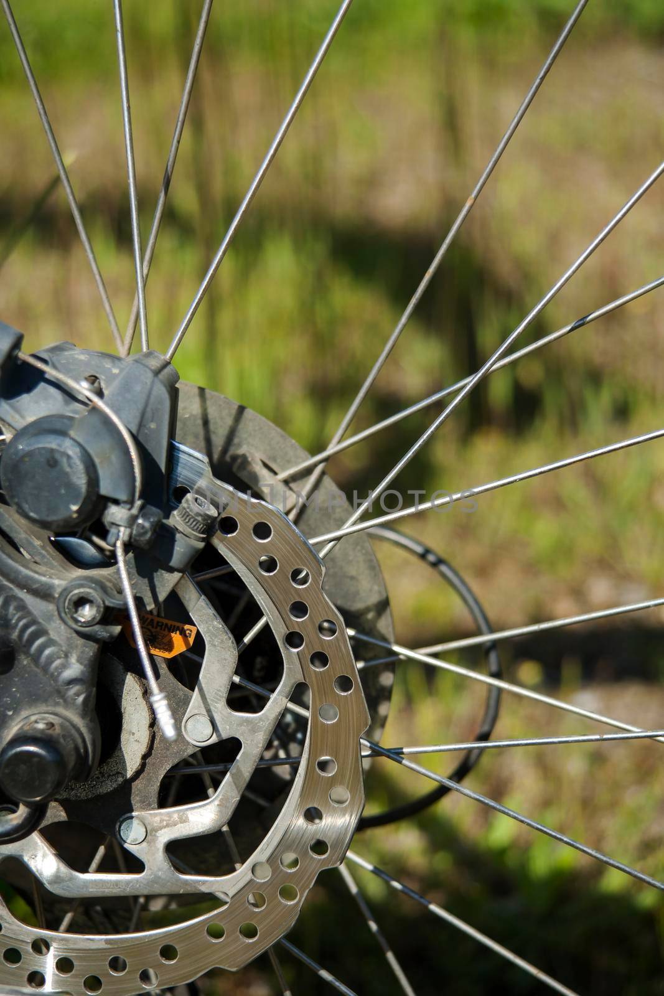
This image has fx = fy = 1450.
Operator: Check: the point at (x=378, y=619) nearer than 1000 mm to camera? Yes or no?
Robot: Yes
Operator: Estimate depth: the orange warning sticker. (in millimeters)
Robot: 423
Operator: 800 mm — is the point at (x=147, y=427) closer than that to the camera? Yes or no?
Robot: Yes
Operator: Please give distance of the point at (x=135, y=788) from the orange warning sticker seen at (x=161, y=635). (in millimeters)
Robot: 46
Operator: From this vantage point, how far off is the point at (x=135, y=788)? (in millimeters)
Robot: 424
Operator: Along the viewing direction, how far away is the point at (x=160, y=508)? (in millimeters)
Robot: 405
